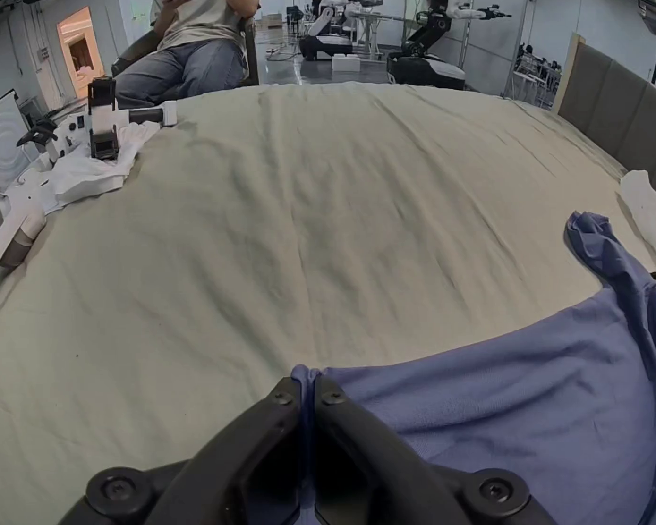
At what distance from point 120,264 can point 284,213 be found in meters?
0.176

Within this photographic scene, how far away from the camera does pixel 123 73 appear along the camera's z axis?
1.922 feet

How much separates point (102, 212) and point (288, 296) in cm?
28.6

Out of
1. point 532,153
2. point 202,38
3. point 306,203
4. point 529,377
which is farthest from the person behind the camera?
point 202,38

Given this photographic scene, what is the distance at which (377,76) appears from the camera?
2.396m

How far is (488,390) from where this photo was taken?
14.7cm

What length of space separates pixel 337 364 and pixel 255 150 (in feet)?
0.990

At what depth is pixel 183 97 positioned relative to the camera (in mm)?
661

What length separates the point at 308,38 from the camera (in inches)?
107.65

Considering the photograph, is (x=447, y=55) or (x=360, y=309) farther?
(x=447, y=55)

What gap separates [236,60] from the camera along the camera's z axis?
0.787m

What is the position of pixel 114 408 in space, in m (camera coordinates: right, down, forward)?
(-0.152, 0.107, 0.132)

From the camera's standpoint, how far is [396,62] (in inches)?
74.33

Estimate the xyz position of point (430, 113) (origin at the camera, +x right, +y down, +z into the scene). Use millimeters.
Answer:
(214, -305, 474)

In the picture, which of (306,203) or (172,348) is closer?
(172,348)

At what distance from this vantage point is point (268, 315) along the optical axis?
19.0 centimetres

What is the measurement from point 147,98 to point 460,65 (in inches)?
133.57

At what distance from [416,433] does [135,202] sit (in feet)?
1.222

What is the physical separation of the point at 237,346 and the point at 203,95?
0.690m

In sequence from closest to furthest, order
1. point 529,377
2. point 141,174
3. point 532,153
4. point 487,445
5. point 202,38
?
point 487,445 → point 529,377 → point 141,174 → point 532,153 → point 202,38

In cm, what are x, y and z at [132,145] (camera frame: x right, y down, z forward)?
(-32.9, -20.2, 34.7)

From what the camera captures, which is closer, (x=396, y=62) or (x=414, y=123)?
(x=414, y=123)

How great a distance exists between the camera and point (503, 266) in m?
0.228
